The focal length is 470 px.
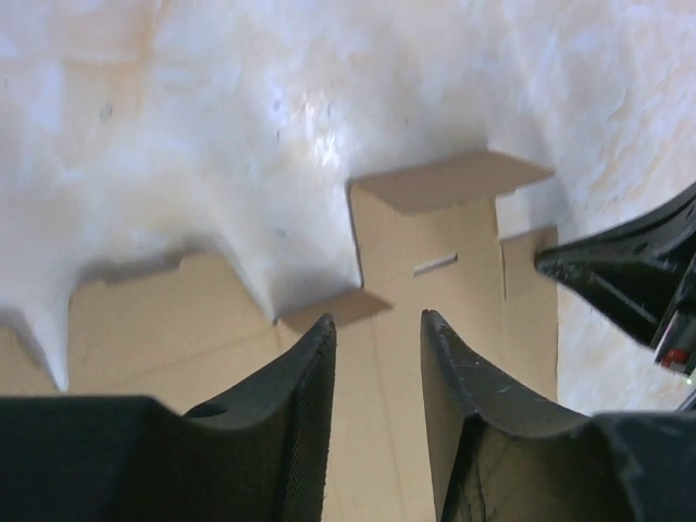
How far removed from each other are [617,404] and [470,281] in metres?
0.212

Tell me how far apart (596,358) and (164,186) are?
1.064 ft

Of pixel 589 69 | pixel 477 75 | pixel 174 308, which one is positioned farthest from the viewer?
pixel 589 69

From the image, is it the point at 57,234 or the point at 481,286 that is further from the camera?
the point at 481,286

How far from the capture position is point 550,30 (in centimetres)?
25.5

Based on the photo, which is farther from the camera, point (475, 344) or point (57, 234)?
point (475, 344)

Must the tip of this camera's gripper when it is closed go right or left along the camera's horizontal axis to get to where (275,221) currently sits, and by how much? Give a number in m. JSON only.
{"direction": "left", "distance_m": 0.043}

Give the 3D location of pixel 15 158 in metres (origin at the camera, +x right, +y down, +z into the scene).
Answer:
(-0.118, -0.037, 0.175)

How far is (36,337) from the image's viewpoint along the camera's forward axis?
0.630 ft

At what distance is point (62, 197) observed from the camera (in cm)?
18.4

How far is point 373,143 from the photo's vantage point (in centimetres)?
22.9

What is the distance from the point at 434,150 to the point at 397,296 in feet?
0.264

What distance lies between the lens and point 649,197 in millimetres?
327

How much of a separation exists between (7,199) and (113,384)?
0.278ft

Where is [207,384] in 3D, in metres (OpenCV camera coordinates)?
(-0.066, 0.058, 0.226)

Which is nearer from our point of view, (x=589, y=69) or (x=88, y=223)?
(x=88, y=223)

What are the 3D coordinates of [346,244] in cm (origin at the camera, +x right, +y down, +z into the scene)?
(0.0, -0.8, 23.7)

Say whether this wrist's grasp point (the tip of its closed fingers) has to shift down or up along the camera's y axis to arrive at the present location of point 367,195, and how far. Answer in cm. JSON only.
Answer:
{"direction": "up", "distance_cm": 5.2}

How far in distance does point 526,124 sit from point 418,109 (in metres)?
0.074

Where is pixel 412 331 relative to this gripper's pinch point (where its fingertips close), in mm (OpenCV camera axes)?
(27, 21, 119)

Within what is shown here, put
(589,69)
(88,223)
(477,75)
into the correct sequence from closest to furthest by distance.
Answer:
(88,223) → (477,75) → (589,69)

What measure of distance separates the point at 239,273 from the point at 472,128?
0.471 feet

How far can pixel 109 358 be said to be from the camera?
20.5 cm

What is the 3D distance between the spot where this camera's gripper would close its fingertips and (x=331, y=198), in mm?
95

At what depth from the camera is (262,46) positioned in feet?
0.650

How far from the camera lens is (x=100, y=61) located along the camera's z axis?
17.8 centimetres

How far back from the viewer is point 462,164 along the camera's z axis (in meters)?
0.246
